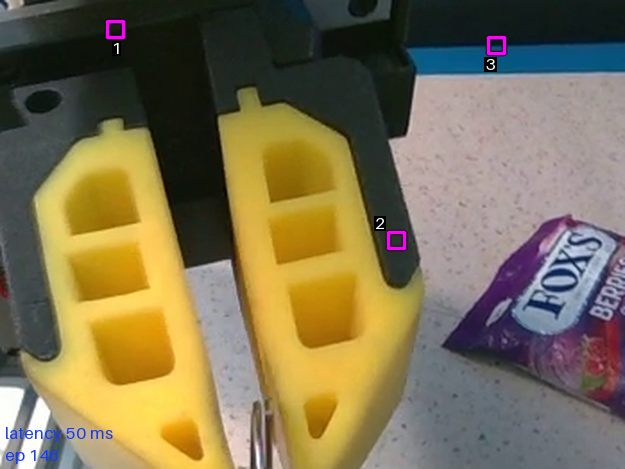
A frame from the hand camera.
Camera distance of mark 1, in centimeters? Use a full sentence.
The estimated depth of mark 1 from the camera is 11.9 centimeters.
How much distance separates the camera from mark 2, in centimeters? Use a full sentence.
The estimated depth of mark 2 from the camera is 10.7 centimeters.
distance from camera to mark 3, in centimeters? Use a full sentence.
Mark 3 lies at roughly 72.3 centimeters from the camera.
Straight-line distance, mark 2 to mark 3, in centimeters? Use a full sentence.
The Euclidean distance from mark 2 to mark 3 measures 66.6 centimeters.
